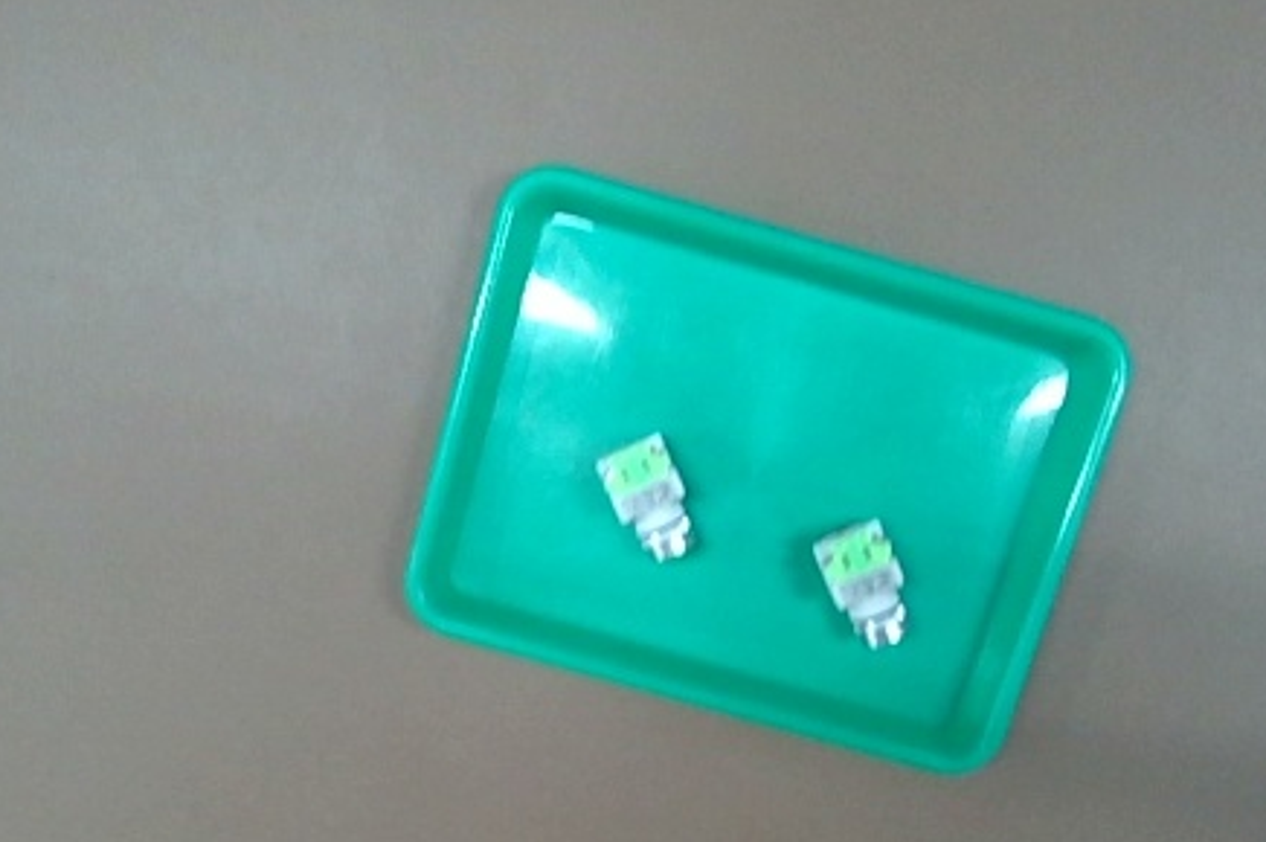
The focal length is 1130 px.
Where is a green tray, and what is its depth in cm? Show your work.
Position in the image: (826, 384)
Endpoints: (455, 386), (1067, 559)
Size in pixels = √((1067 − 455)² + (559 − 386)²) = 636 px
Real size ≈ 33.6 cm
Depth = focal length × real size ÷ size in pixels = 1130 × 33.6 ÷ 636 = 59.7 cm
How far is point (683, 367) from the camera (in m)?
0.61
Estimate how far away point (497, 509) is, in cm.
62.6
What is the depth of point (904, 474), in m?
0.61
